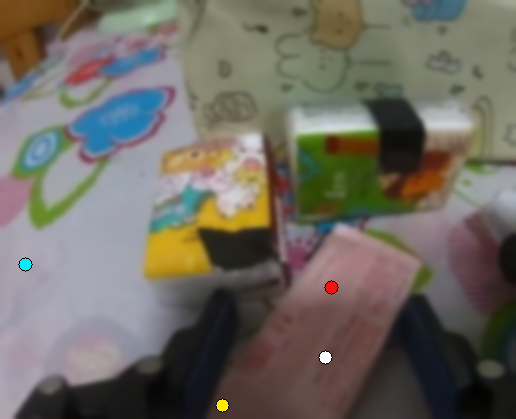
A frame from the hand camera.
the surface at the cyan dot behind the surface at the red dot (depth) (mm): 34
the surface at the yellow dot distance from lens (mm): 100
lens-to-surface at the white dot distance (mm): 103
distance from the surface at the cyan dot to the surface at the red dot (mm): 151
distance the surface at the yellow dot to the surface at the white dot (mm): 37
